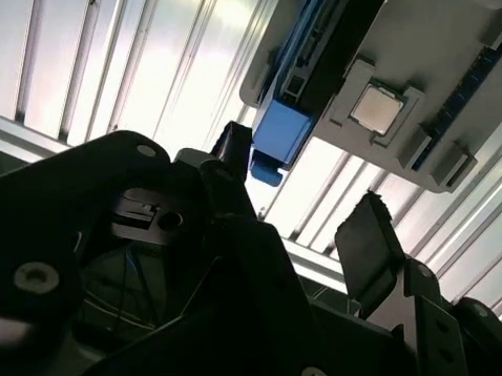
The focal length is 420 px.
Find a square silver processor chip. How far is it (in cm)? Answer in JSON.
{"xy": [378, 106], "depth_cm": 33.7}
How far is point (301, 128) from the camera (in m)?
0.20
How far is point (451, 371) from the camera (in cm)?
8.0
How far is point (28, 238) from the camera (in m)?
0.07
